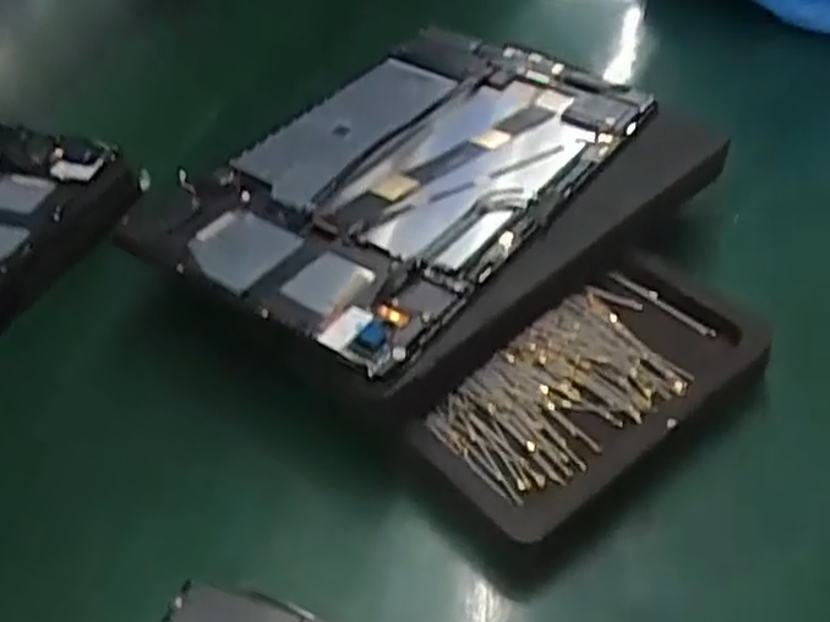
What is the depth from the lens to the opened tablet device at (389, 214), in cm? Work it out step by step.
Edges: (122, 234), (655, 102)
Physical size across the view ≈ 26.2 cm
Apparent size = √((655 - 122)² + (234 - 102)²) = 549 px
Focal length ≈ 870 px
Distance = focal length · physical size / apparent size = 870 · 26.2 / 549 = 41.5 cm
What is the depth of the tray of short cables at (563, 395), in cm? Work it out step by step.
Edges: (459, 493), (711, 291)
Physical size across the view ≈ 13.2 cm
Apparent size = √((711 - 459)² + (493 - 291)²) = 323 px
Distance = focal length · physical size / apparent size = 870 · 13.2 / 323 = 35.6 cm
